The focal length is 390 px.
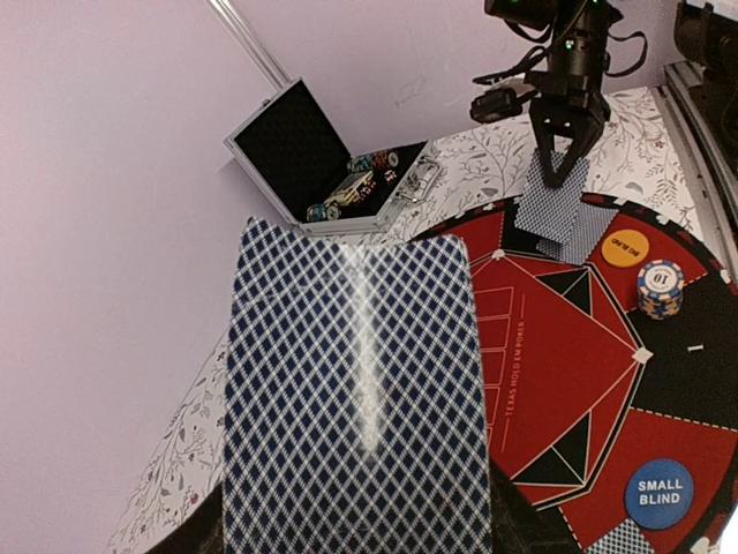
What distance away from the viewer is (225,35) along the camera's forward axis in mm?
709

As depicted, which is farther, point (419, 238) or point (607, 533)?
point (419, 238)

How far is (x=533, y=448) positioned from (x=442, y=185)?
433 mm

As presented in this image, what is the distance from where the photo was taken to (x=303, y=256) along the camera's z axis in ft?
0.321

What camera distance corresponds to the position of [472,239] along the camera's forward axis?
0.463 meters

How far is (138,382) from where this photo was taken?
1.766ft

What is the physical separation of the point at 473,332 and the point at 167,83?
29.39 inches

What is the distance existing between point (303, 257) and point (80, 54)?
2.313 ft

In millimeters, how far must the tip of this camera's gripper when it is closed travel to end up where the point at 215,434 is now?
475

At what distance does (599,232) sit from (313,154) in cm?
54.3

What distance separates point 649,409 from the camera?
22.0 centimetres

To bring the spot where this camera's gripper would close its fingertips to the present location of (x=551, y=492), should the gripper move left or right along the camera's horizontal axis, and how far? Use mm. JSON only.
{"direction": "right", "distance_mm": 130}

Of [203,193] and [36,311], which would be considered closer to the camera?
[36,311]

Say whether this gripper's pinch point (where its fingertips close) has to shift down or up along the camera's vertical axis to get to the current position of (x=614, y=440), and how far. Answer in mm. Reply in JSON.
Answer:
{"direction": "down", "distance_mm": 68}

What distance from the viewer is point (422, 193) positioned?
1.996 feet

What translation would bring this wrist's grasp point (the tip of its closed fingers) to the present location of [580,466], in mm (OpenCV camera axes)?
(151, 86, 133)

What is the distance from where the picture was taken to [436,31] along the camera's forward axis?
0.612m

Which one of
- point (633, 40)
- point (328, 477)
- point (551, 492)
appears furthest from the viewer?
point (633, 40)

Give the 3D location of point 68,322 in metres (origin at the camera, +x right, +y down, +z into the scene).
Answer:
(-0.439, 0.075, 0.463)

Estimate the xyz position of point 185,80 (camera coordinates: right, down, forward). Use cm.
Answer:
(-34.6, -36.6, 63.7)

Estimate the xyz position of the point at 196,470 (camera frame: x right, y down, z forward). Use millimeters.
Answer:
(-228, 267, 450)

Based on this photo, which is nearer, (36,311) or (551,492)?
(551,492)

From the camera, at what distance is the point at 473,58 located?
0.624 metres

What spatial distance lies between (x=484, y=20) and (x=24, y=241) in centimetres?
80.8

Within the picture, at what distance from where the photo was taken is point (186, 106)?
0.639 m

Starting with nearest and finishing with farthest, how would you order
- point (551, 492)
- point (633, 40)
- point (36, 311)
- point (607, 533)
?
point (607, 533) → point (551, 492) → point (36, 311) → point (633, 40)

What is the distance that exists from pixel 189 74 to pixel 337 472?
30.96 inches
